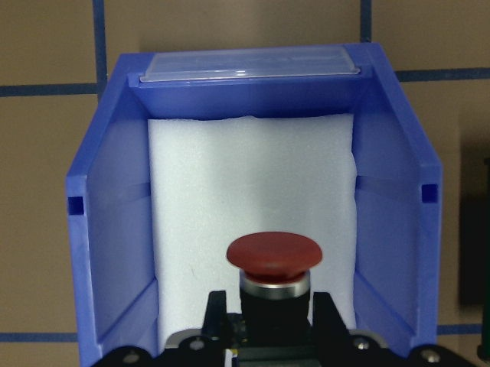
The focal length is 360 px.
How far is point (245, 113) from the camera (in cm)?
29.3
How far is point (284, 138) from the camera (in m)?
0.294
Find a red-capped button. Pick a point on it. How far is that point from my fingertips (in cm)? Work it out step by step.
Where the fingertips would meet: at (274, 312), depth ≈ 16.0 cm
Red-capped button: at (271, 256), depth ≈ 14.7 cm
Forward = object depth - fingertip depth = 14.7 - 16.0 = -1.3 cm
Right of the fingertips ≈ -0.2 cm
Down from the fingertips ≈ -2.8 cm
Distance = √(forward² + right² + down²) = √((-1.3)² + (-0.2)² + (-2.8)²) = 3.1 cm
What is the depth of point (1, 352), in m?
0.342
